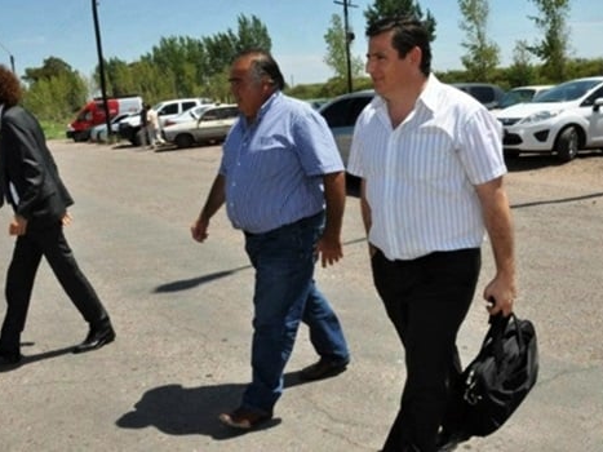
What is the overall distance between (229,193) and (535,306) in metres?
2.69

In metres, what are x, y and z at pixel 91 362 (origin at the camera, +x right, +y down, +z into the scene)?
(-1.33, 0.86, 4.64)

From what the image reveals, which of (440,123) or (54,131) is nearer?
(440,123)

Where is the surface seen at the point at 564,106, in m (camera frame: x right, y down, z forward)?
(4.59, -2.08, 12.68)

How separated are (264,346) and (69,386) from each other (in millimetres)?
1489

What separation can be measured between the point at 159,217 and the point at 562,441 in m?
7.68

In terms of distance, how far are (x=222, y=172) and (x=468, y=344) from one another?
1.88 metres

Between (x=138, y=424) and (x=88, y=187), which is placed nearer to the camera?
(x=138, y=424)

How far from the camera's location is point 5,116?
4384 millimetres

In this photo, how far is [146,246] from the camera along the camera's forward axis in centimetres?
826

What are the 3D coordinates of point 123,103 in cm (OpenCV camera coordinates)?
(-942, -645, 3894)

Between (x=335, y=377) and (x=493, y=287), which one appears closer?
(x=493, y=287)

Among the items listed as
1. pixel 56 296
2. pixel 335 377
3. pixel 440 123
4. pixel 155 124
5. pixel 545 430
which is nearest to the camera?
pixel 440 123

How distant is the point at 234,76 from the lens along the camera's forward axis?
340 centimetres

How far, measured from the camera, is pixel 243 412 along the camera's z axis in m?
3.51

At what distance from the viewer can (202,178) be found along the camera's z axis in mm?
14860

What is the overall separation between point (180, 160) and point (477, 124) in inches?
698

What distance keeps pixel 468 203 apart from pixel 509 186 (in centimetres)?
889

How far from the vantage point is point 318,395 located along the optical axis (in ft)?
12.7

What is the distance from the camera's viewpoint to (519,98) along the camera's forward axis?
17.2 meters

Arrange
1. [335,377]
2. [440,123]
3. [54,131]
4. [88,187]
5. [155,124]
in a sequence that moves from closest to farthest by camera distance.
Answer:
[440,123], [335,377], [88,187], [155,124], [54,131]

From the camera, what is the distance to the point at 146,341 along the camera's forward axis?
4.95 meters

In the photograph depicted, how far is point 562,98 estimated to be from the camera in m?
13.1
